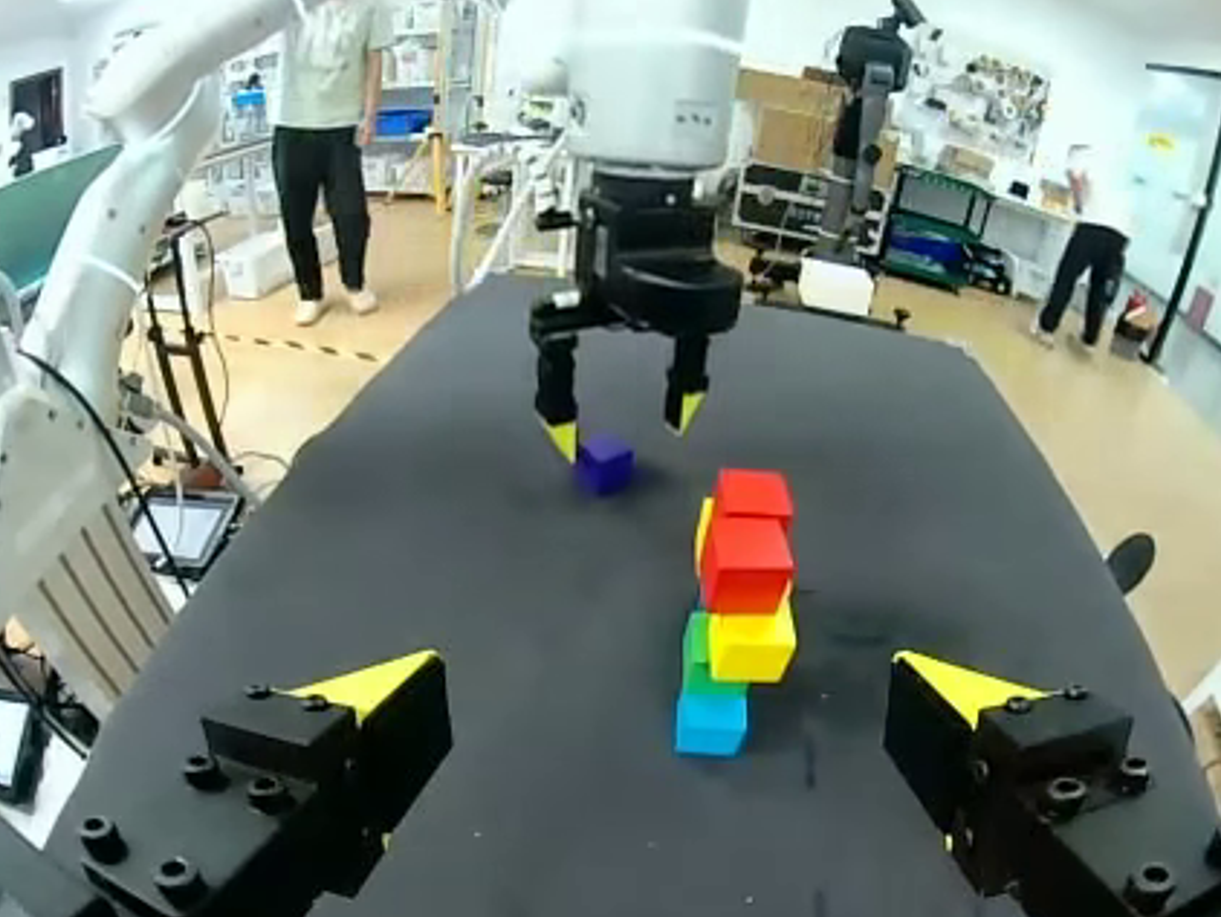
<question>If you pan a magnifier upward starting at the photo's bottom edge, which of the yellow cube at <750, 643> or the purple cube at <603, 461> does it pass over first? Answer in JSON.</question>
<answer>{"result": "the yellow cube"}</answer>
<question>If both were identical tools, which would look larger to this wrist camera, the purple cube at <603, 461> or the red cube at <745, 553>? Answer in JSON.</question>
<answer>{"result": "the red cube"}</answer>
